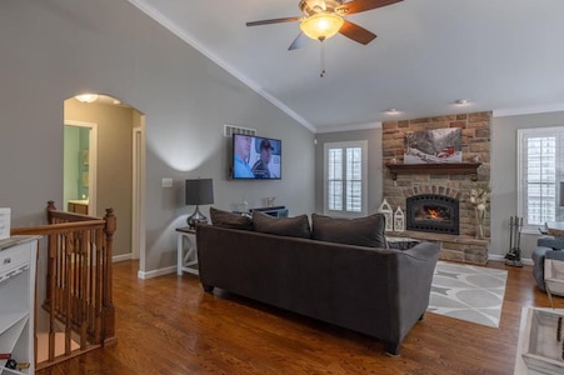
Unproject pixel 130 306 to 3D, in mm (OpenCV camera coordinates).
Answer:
(-1595, 1245, 3578)

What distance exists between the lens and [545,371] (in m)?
1.02

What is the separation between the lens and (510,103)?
5.92 meters

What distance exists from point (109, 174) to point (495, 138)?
6.51m

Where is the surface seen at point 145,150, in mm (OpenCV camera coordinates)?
(-1841, -501, 4522)

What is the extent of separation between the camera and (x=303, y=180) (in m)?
7.70

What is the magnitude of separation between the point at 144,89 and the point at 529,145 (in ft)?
19.8

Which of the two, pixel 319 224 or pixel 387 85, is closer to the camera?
pixel 319 224

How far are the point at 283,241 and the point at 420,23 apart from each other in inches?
120

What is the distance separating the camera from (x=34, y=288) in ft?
7.06

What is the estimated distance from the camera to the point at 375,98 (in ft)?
20.3

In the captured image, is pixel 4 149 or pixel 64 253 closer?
pixel 64 253

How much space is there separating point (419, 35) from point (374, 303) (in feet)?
10.9

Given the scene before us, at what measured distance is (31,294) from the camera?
6.92 ft

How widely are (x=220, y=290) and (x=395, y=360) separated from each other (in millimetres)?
2144

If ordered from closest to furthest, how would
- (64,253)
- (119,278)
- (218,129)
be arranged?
(64,253) → (119,278) → (218,129)

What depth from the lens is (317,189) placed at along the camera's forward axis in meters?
8.12

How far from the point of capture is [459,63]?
16.1ft

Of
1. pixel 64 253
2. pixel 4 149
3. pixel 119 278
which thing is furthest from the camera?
pixel 119 278

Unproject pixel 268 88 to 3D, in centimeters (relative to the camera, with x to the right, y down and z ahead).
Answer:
(-27, -183, 632)

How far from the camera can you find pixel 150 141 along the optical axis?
4.57 metres

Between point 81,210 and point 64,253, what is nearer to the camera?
point 64,253

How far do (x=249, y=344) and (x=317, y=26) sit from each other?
2.63 metres
